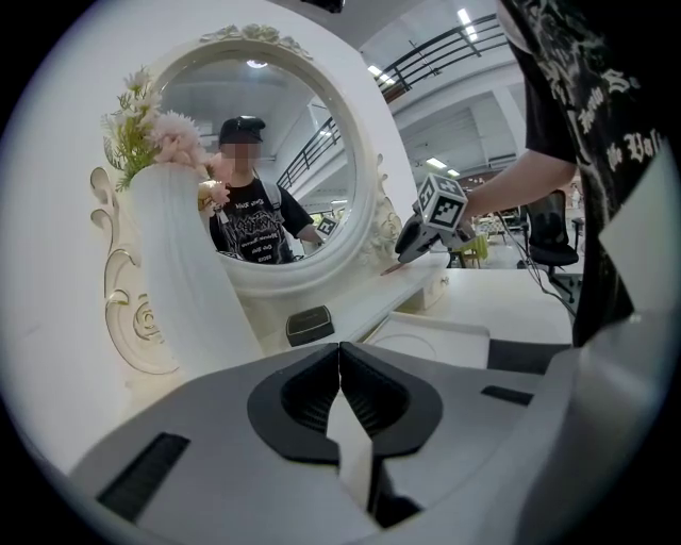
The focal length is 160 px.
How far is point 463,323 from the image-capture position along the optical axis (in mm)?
160

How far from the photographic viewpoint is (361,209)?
0.354 metres

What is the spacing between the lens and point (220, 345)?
0.390ft

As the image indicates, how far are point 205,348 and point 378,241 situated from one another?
392mm

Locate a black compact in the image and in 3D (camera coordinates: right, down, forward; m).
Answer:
(309, 324), at (-0.043, 0.076, 0.215)

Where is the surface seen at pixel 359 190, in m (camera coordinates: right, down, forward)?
(0.048, -0.196, 0.369)

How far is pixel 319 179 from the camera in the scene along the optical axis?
3128mm

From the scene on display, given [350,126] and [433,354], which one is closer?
[433,354]

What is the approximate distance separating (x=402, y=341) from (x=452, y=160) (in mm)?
4791

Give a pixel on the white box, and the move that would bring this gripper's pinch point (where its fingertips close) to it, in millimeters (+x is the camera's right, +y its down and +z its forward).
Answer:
[439, 344], offset (105, 31, 44)

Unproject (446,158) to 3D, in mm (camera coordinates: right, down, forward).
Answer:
(2567, -2694, 2976)

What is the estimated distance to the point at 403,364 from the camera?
0.225 feet

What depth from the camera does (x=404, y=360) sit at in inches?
2.88

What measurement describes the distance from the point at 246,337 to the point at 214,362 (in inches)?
1.63

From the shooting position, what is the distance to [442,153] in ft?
9.314

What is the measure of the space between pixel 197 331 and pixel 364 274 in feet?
1.073

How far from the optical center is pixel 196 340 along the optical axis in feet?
0.338

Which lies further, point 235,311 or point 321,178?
point 321,178

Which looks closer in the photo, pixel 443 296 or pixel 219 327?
pixel 219 327
